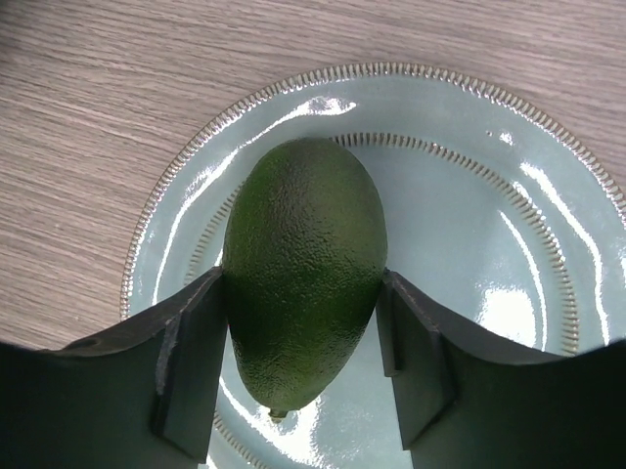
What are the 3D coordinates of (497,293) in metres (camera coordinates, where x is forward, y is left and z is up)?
(0.159, -0.076, -0.025)

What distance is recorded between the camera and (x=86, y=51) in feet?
0.600

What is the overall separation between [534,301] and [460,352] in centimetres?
11.0

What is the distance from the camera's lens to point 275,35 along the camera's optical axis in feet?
0.556

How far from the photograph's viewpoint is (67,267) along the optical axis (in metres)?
0.196

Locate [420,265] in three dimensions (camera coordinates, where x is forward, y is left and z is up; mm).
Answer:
(164, -45, -13)

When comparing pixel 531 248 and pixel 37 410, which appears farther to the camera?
pixel 531 248

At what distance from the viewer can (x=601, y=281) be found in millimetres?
146

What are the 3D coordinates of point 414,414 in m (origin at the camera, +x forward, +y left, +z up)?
(0.092, -0.024, -0.044)

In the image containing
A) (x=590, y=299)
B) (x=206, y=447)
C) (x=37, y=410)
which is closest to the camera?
(x=37, y=410)

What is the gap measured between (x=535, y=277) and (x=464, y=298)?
0.030 m

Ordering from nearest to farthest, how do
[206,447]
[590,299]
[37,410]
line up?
[37,410]
[206,447]
[590,299]

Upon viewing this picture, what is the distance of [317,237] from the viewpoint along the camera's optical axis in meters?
0.116

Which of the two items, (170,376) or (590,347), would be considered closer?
(170,376)

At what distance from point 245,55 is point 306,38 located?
0.095 feet

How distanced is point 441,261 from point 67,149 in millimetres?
187

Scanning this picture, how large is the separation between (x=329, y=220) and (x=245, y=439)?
12.5cm

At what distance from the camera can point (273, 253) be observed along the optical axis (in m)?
0.116

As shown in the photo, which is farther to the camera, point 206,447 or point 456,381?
point 206,447

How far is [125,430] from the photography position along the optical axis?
2.48 inches

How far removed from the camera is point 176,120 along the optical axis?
0.591ft

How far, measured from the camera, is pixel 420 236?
0.162m

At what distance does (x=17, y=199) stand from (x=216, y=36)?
133mm
